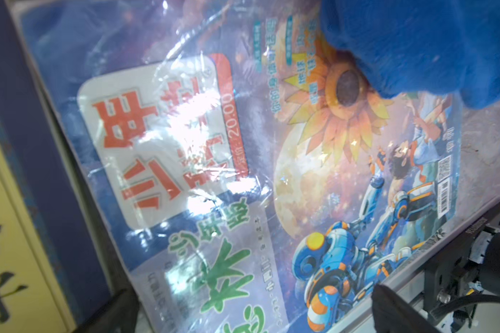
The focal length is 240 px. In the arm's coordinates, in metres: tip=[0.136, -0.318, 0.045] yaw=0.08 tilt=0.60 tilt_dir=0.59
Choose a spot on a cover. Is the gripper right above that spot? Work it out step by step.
Cover: at (270, 182)
Where the gripper would land: (227, 263)
Error right in the image ≈ 0.025 m
Error up in the image ≈ 0.035 m
Image right, in the arm's axes = (cos(yaw), sin(yaw)) = (cos(0.08), sin(0.08)) = (0.997, 0.080)
Image up, in the arm's axes = (-sin(yaw), cos(yaw)) = (-0.080, 0.997)
Move = error right × image right + error up × image up = 0.025 × (0.997, 0.080) + 0.035 × (-0.080, 0.997) = (0.022, 0.037) m
New position = tip + move = (0.136, -0.318) + (0.022, 0.037) = (0.158, -0.281) m
Length of the move = √(0.022² + 0.037²) = 0.043 m
Lined up (within 0.02 m)? 0.043 ≥ 0.02, so no
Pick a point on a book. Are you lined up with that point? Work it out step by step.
Book: at (9, 281)
Where the gripper would land: (227, 263)
Error right in the image ≈ -0.071 m
Error up in the image ≈ 0.023 m, after correcting for the viewing angle (in raw pixels, the point is below the landing spot)
Image right, in the arm's axes = (cos(yaw), sin(yaw)) = (cos(0.08), sin(0.08)) = (0.997, 0.080)
Image up, in the arm's axes = (-sin(yaw), cos(yaw)) = (-0.080, 0.997)
Move = error right × image right + error up × image up = -0.071 × (0.997, 0.080) + 0.023 × (-0.080, 0.997) = (-0.073, 0.017) m
New position = tip + move = (0.136, -0.318) + (-0.073, 0.017) = (0.063, -0.301) m
Length of the move = √((-0.073)² + 0.017²) = 0.075 m
Lined up (within 0.02 m)? 0.075 ≥ 0.02, so no
